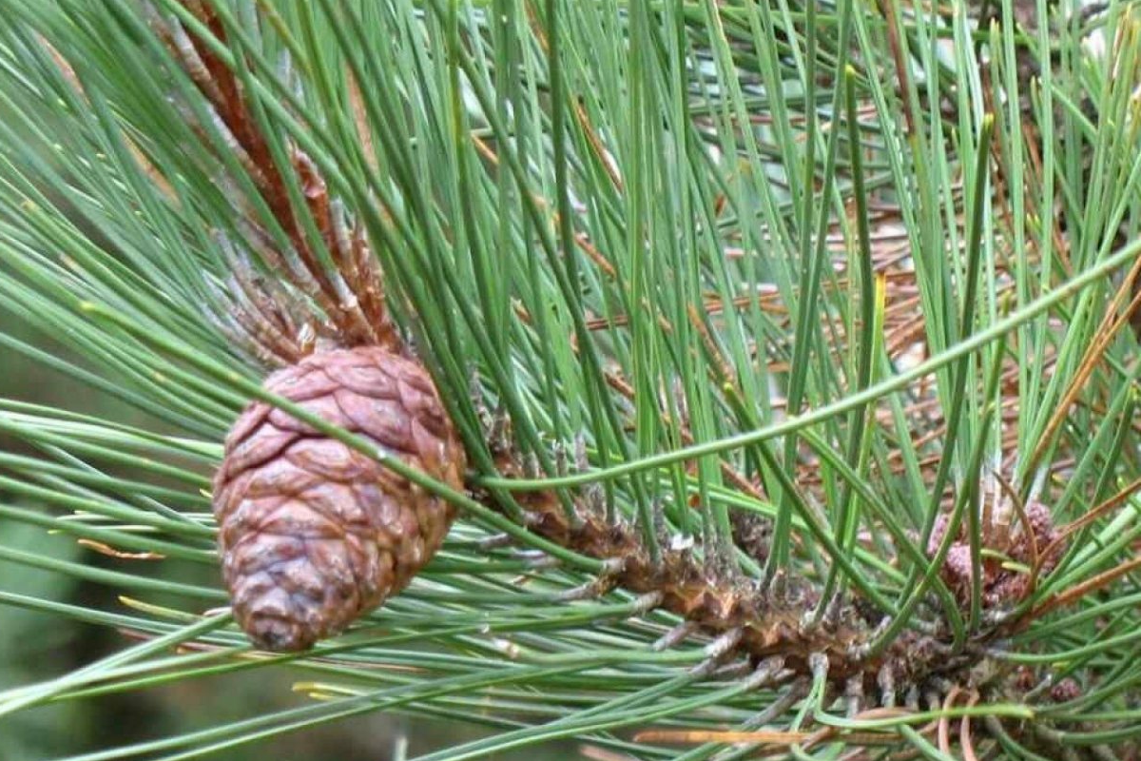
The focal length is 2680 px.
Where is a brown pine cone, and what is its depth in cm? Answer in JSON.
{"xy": [331, 497], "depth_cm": 44.9}
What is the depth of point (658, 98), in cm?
50.8
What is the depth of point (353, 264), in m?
0.478
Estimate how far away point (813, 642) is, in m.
0.520
